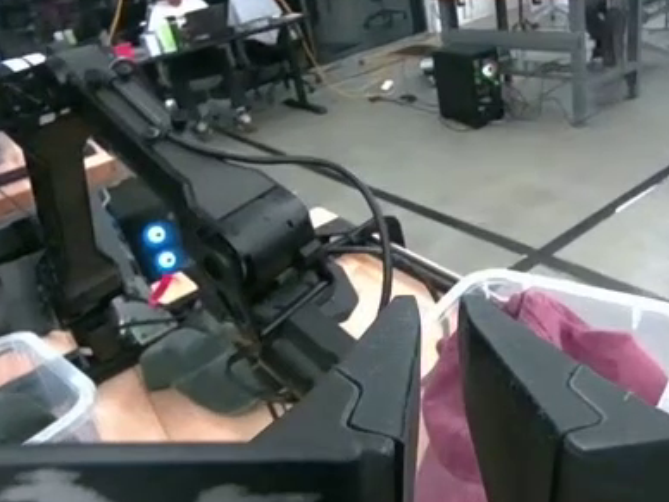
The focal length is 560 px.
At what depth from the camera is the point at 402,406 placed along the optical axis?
0.065 metres

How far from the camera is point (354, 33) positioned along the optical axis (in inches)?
220.27

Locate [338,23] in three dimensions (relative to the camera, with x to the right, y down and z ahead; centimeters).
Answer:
(5.1, -226.3, 549.4)

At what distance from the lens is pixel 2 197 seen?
1516 mm

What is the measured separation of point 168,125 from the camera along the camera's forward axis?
0.406 m

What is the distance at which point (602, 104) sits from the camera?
3425mm

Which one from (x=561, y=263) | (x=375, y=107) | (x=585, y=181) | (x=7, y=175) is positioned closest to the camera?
(x=7, y=175)

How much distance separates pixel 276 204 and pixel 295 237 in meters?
0.027

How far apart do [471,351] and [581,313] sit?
35.7cm

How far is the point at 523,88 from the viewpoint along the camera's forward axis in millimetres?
3626

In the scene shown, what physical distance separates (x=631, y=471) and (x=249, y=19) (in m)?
5.097

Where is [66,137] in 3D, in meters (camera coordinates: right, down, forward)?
(-0.227, -0.098, 0.498)

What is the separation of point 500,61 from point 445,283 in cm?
321.3

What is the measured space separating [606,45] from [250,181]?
11.795 feet

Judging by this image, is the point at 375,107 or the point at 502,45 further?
the point at 375,107

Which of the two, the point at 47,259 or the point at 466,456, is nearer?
the point at 466,456

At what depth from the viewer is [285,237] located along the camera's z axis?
1.210 ft

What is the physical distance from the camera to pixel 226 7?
456.0 cm

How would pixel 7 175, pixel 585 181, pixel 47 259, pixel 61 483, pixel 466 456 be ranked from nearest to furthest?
pixel 61 483 → pixel 466 456 → pixel 47 259 → pixel 7 175 → pixel 585 181

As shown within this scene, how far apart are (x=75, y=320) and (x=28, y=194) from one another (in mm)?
1019

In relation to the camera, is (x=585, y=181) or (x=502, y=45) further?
(x=502, y=45)

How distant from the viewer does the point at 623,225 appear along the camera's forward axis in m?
2.278

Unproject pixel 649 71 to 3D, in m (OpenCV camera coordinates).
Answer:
(2.323, -1.324, 3.846)
